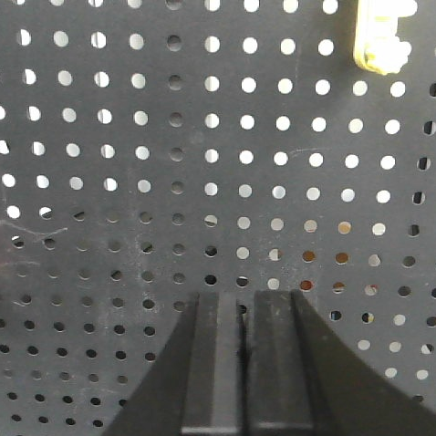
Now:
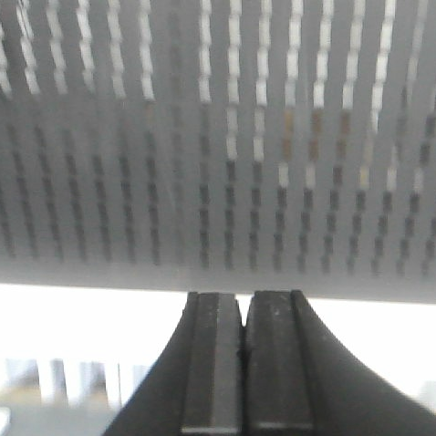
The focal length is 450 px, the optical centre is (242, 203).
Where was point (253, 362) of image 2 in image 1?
on the gripper
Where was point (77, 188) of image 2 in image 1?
[74, 423]
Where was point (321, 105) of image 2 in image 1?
hidden
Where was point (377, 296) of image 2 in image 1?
out of view
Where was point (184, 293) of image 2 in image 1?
out of view
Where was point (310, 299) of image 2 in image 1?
out of view
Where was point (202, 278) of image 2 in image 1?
out of view
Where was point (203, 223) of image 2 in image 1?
out of view
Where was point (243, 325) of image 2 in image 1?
on the gripper
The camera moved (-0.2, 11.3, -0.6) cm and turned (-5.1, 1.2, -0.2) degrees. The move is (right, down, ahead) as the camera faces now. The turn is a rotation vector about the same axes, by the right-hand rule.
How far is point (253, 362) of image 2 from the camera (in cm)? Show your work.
Same point in image 1: it moves with the camera, so can't triangulate
Estimated depth ≈ 8.2 cm
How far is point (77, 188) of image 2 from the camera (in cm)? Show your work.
Same point in image 1: (74, 423)
Lens distortion: small
With the camera's turn undone = (74, 423) rotated by (5.1, -1.2, 0.2) degrees = (69, 376)
Disparity in y = 376 - 188 = 188 px
Pixels from centre = 376 - 203 = 173 px
Depth = (focal length × move down - pixels from centre × move ahead) / disparity = (450 × 11.3 - 173 × (-0.6)) / 188 = (5085 - (-103.8)) / 188 = 5188.8 / 188 = 27.6 cm
